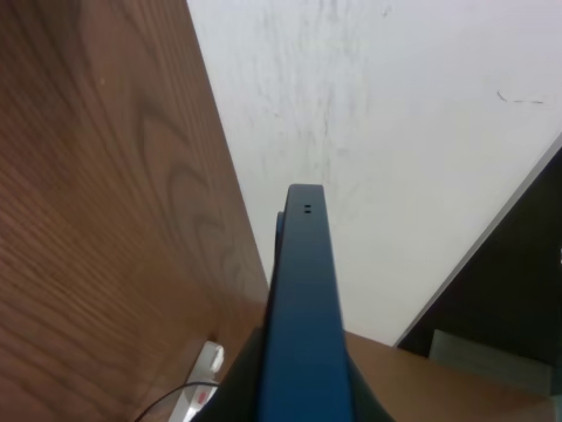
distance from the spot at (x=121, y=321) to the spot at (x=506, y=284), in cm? About 91.4 cm.
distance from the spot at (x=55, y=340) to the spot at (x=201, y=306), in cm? About 29.6 cm.
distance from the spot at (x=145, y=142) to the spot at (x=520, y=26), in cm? About 32.0 cm.
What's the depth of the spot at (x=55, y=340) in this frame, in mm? Looks like 324 mm.
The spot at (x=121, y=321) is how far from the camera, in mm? About 409 mm from the camera.
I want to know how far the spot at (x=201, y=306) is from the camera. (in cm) 60.9 cm.
